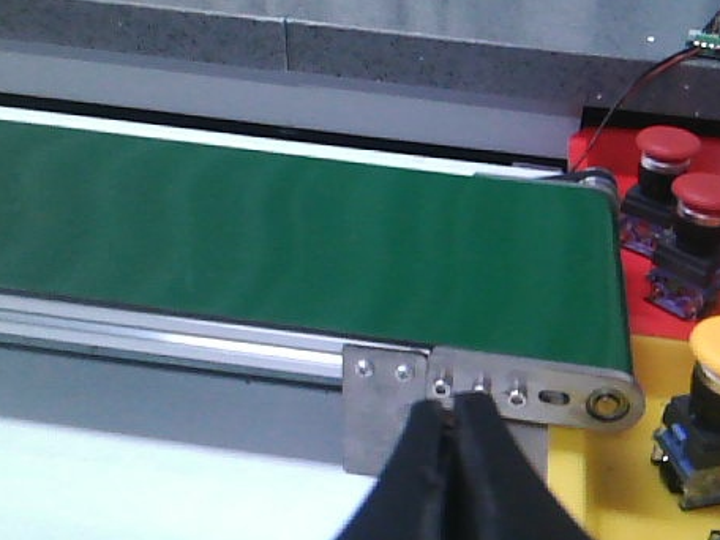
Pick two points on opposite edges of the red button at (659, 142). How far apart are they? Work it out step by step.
Real span ≈ 3.5 cm
Edges: (636, 139), (698, 149)
Apparent span = √((698 - 636)² + (149 - 139)²) = 63 px
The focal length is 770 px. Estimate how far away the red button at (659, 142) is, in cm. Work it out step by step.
Depth = focal length × real span / apparent span = 770 × 3.5 / 63 = 42.8 cm
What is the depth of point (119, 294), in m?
0.32
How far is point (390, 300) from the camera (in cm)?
32.0
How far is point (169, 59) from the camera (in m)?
0.61
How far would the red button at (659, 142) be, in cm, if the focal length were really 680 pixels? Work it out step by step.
Depth = focal length × real span / apparent span = 680 × 3.5 / 63 = 37.8 cm
